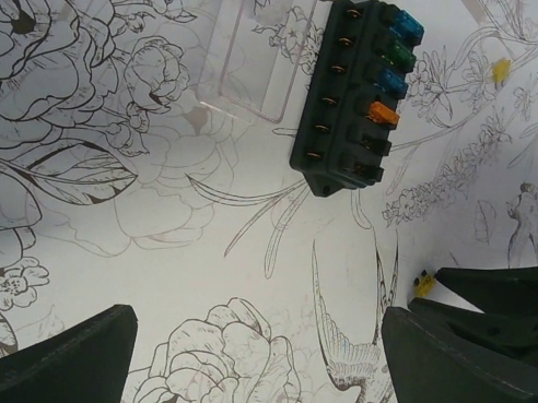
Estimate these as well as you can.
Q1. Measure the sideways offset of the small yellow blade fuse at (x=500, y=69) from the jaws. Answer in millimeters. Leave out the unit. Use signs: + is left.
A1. -196

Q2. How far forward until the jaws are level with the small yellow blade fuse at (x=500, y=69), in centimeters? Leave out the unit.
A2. 25.2

